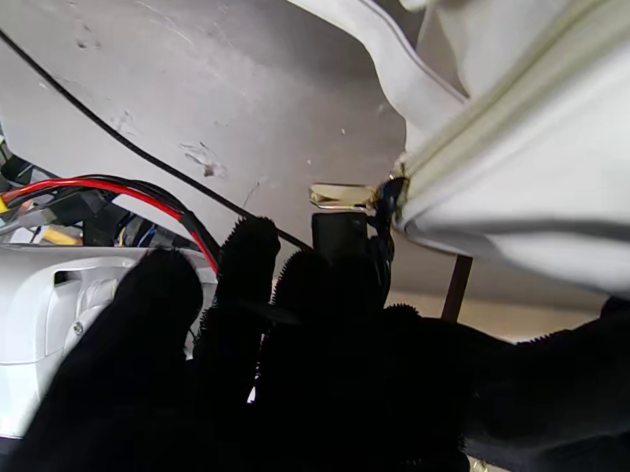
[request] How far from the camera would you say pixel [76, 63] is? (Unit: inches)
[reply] 12.0 in.
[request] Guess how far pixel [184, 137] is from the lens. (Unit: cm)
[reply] I'd estimate 37.7 cm.
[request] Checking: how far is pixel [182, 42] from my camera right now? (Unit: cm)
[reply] Roughly 25.8 cm.
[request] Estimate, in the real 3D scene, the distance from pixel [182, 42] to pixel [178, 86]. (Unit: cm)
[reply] They're about 5.2 cm apart.
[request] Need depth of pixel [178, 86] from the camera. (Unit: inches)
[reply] I'd say 12.0 in.
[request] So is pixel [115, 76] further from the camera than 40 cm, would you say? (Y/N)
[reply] N
